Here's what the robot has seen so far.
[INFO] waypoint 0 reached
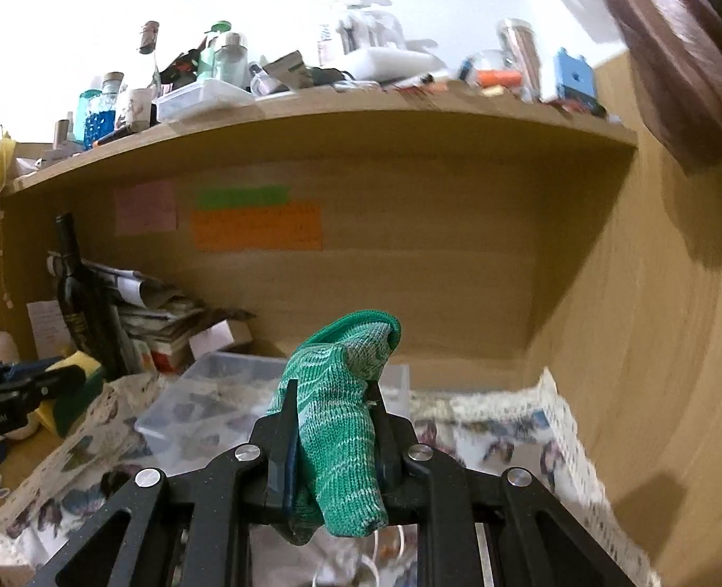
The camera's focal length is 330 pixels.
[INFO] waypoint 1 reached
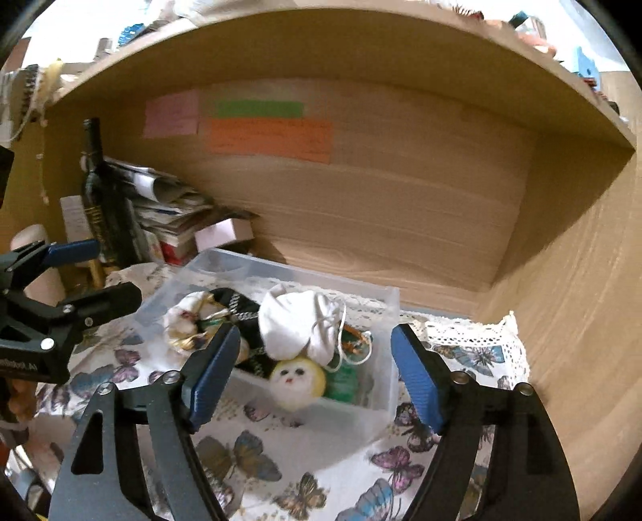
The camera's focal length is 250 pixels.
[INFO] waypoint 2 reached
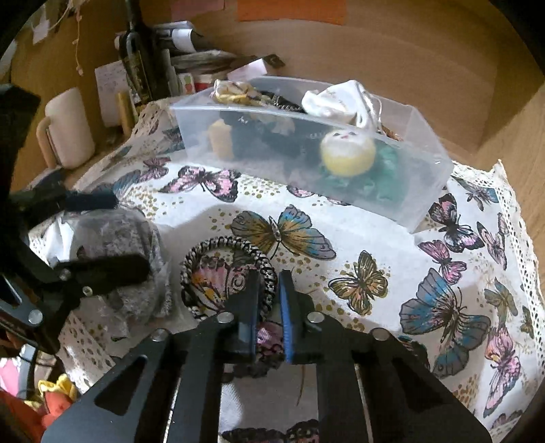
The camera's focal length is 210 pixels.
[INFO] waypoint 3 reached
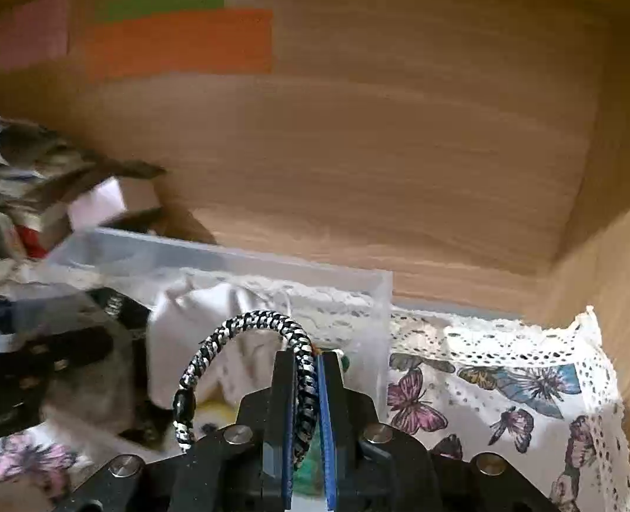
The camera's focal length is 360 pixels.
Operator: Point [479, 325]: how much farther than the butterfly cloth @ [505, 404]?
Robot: 7.4 cm.
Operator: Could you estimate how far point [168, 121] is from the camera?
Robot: 32.6 cm.
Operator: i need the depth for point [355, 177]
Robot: 33.4 cm.
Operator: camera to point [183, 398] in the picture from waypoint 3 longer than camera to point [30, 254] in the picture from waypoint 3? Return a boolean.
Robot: False
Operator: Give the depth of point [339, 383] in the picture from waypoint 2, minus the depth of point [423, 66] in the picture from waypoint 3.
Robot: -22.7 cm.
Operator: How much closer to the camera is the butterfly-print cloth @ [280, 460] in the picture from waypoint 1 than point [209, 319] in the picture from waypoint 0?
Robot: 25.4 cm.
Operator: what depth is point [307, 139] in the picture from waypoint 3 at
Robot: 32.2 cm.
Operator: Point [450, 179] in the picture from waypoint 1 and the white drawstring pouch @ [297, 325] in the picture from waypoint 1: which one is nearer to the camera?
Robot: The white drawstring pouch @ [297, 325] in the picture from waypoint 1.
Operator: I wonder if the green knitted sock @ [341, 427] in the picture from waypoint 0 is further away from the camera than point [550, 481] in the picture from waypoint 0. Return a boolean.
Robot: False
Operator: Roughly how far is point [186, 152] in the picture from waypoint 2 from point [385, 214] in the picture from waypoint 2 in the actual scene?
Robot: 21.6 cm.
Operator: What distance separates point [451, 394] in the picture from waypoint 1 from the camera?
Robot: 6.5 cm.
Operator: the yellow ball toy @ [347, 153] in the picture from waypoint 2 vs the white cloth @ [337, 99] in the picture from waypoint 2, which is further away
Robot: The white cloth.
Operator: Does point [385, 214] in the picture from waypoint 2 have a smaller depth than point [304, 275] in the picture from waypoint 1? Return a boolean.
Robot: True
